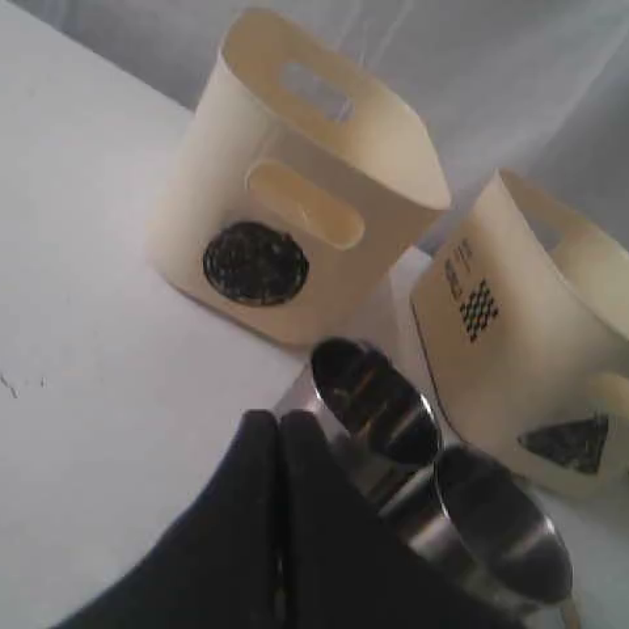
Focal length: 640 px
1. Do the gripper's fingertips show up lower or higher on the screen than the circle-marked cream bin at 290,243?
lower
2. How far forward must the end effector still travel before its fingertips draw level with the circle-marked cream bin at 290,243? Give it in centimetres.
29.5
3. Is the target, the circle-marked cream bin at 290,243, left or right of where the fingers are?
right
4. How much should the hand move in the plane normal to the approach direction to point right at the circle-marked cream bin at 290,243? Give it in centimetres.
1.2 right / 4.7 down
